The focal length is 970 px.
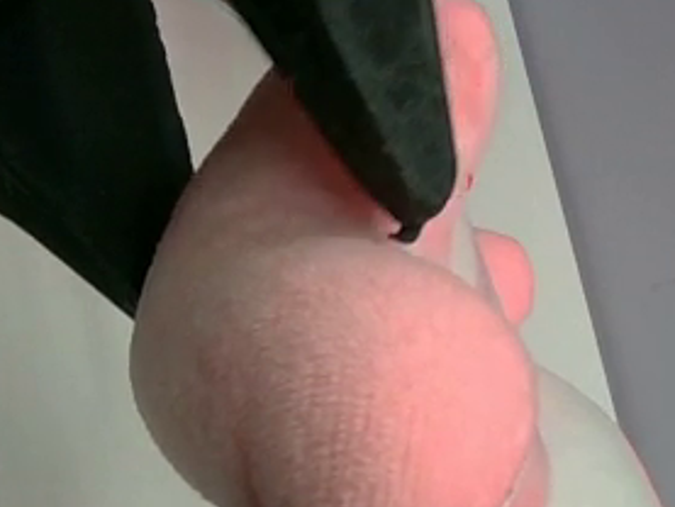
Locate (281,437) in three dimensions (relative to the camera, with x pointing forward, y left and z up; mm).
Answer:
(96, 6, -18)

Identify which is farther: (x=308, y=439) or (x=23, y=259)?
(x=23, y=259)

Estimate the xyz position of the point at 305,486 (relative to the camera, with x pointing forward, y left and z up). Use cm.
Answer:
(9.2, 0.3, -2.2)

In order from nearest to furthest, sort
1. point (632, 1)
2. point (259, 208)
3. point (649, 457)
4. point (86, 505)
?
1. point (259, 208)
2. point (86, 505)
3. point (649, 457)
4. point (632, 1)

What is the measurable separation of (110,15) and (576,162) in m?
0.662

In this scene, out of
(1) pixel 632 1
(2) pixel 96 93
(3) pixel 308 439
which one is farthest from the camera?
(1) pixel 632 1

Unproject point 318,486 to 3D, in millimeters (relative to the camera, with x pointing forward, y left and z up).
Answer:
(91, 2, -22)

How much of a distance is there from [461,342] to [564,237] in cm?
67.4

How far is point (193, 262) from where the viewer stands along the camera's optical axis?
0.388ft

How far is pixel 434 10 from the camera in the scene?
125 mm

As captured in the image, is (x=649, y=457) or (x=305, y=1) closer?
(x=305, y=1)

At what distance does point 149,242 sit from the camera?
146mm

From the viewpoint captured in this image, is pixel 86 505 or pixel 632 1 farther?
pixel 632 1

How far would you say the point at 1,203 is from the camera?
5.46 inches

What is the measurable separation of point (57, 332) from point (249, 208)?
0.320 m

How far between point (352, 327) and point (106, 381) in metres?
0.347

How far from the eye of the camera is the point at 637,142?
0.736m

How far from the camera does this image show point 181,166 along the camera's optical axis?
156mm

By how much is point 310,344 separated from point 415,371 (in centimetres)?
1.1

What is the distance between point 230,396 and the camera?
0.333 ft

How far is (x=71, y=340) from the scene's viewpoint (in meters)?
0.423

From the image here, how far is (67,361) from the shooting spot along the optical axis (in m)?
0.417

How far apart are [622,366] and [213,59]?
1.258 feet
